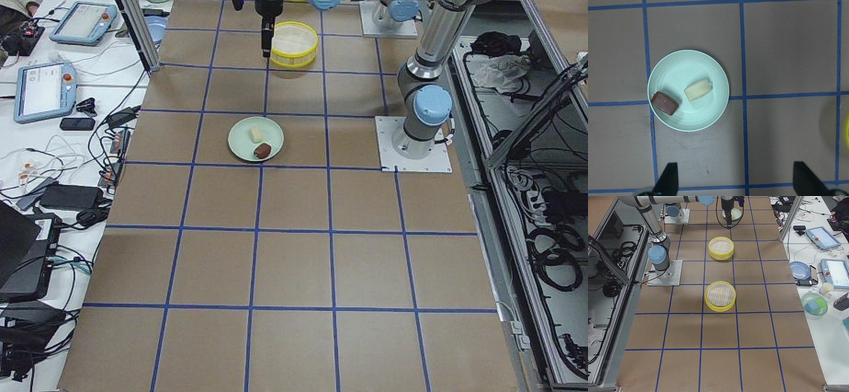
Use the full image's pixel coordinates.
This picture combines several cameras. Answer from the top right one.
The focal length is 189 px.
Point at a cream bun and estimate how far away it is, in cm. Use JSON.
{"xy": [697, 90], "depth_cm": 44.7}
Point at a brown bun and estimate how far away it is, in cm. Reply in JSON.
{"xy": [664, 102], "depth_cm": 44.5}
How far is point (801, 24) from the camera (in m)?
0.475
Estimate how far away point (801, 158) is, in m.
0.502
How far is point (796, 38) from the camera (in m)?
0.477
